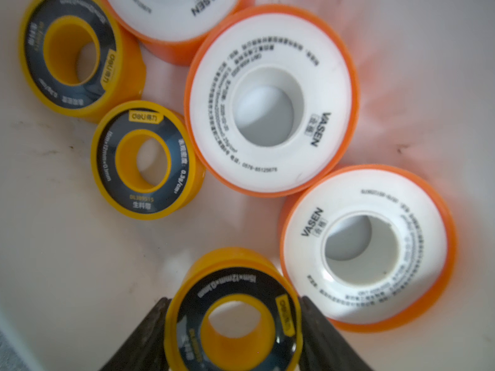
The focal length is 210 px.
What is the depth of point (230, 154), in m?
0.09
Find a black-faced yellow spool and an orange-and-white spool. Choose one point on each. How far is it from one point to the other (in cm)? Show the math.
Black-faced yellow spool: pixel (231, 274), depth ≈ 7.9 cm
Orange-and-white spool: pixel (372, 288), depth ≈ 9.4 cm
Gap across the image ≈ 6.5 cm
Depth gap = 9.4 - 7.9 = 1.5 cm
Distance = √(gap across the image² + depth gap²) = √(6.5² + 1.5²) = 6.7 cm
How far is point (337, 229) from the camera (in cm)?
11.3
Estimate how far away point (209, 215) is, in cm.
12.1
